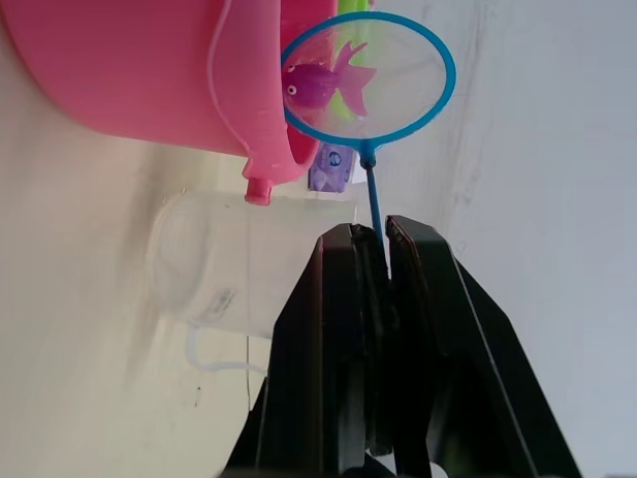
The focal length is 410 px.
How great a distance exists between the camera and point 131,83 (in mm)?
104

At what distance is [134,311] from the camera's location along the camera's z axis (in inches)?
7.30

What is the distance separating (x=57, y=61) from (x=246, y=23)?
0.054m

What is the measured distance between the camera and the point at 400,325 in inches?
2.63

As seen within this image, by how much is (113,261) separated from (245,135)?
93mm

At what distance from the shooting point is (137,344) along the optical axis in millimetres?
192

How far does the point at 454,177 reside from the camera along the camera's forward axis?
696mm

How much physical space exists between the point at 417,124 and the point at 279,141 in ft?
0.217

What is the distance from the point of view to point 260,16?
88 mm

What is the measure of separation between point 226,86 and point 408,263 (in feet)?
0.206

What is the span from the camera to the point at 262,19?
0.088m

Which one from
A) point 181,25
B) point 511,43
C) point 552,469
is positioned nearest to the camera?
point 552,469

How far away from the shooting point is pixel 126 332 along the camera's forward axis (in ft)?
0.601

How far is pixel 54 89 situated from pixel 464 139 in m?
0.663

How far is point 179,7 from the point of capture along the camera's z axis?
8.8cm

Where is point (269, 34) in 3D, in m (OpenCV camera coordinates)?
(-0.011, -0.046, 0.091)

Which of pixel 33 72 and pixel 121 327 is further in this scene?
pixel 121 327

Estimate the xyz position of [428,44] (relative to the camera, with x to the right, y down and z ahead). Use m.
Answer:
(0.046, -0.082, 0.169)

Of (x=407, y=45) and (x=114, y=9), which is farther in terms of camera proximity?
(x=407, y=45)

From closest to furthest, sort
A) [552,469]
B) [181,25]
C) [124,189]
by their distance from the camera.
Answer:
[552,469] → [181,25] → [124,189]

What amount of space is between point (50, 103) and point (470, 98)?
2.203ft

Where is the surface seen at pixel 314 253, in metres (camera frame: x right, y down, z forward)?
(-0.001, 0.003, 0.080)

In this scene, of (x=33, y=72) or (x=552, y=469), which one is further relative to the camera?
(x=33, y=72)
